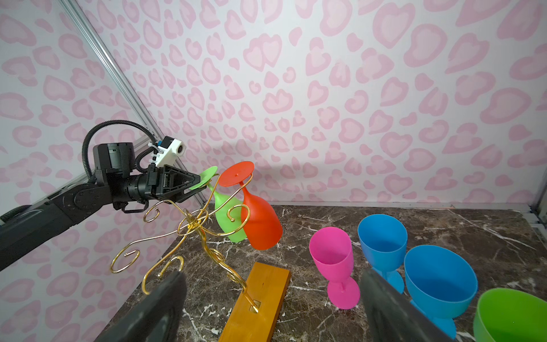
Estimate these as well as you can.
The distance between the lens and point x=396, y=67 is 431 millimetres.
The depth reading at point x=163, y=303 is 75 millimetres.
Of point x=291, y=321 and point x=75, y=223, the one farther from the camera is point x=291, y=321.
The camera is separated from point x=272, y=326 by 448 millimetres.
